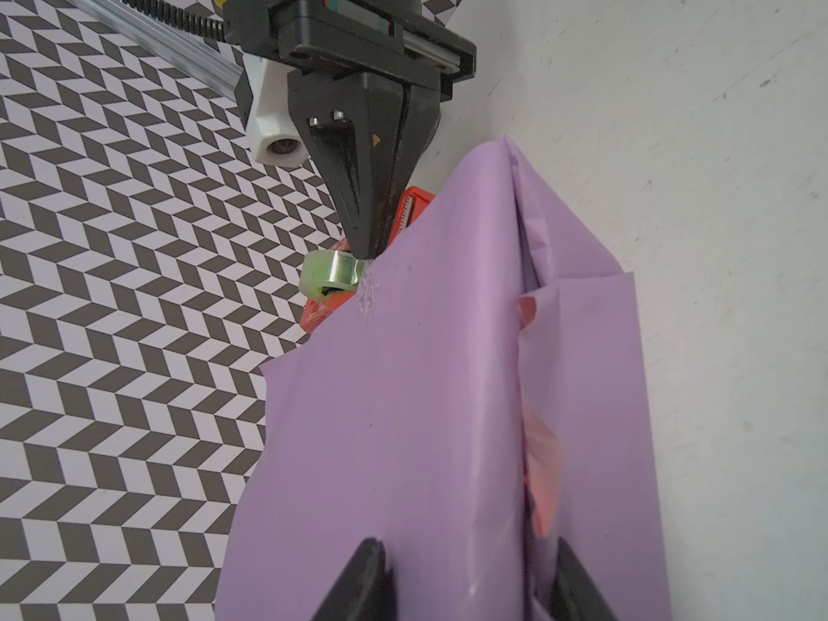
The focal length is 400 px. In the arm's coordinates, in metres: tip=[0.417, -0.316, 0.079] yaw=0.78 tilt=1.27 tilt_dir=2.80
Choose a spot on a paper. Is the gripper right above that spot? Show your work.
Paper: at (398, 433)
Going straight down, the gripper lands at: (439, 547)
Offset right in the image ≈ -0.011 m
Offset up in the image ≈ 0.026 m
Image right, in the arm's axes = (cos(yaw), sin(yaw)) = (cos(0.78), sin(0.78)) = (0.711, 0.703)
Image up, in the arm's axes = (-sin(yaw), cos(yaw)) = (-0.703, 0.711)
Move = offset right × image right + offset up × image up = -0.011 × (0.711, 0.703) + 0.026 × (-0.703, 0.711) = (-0.026, 0.011) m
Target = tip + move = (0.417, -0.316) + (-0.026, 0.011) = (0.391, -0.305) m
Distance to move = √((-0.026)² + 0.011²) = 0.028 m
Lined up (within 0.02 m)? 0.028 ≥ 0.02, so no
